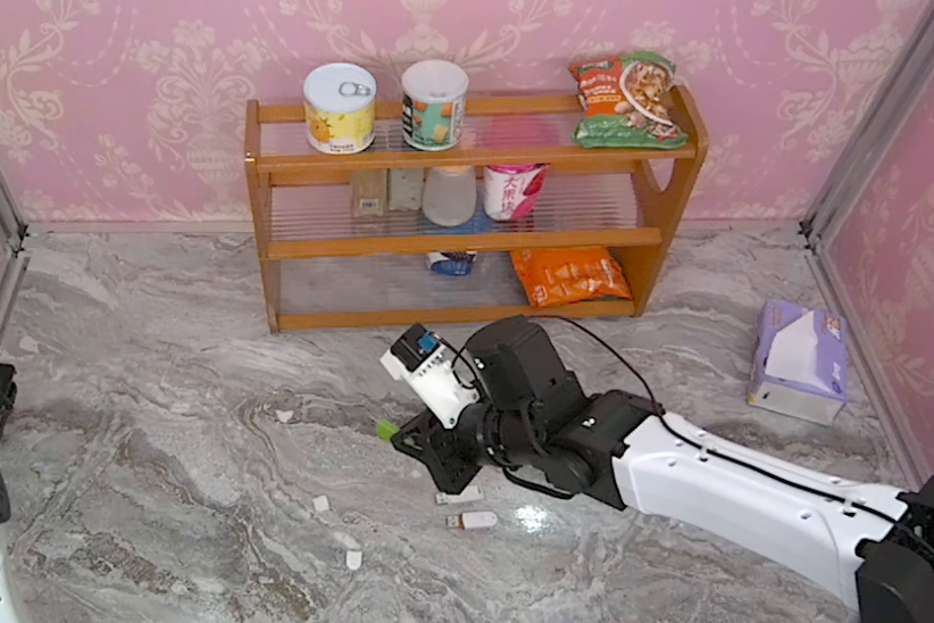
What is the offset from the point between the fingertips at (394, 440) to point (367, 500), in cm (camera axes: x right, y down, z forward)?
-2.8, 8.5, 10.5
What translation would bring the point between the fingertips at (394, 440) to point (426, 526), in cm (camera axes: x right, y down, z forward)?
3.8, 11.0, 8.8
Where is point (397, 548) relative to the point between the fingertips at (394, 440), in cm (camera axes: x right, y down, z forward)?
0.5, 13.0, 7.4
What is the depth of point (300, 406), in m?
1.04
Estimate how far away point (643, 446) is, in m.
0.60
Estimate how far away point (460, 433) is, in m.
0.75
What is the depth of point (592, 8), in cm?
99.4
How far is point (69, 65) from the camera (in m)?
1.06
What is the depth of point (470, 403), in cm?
77.5
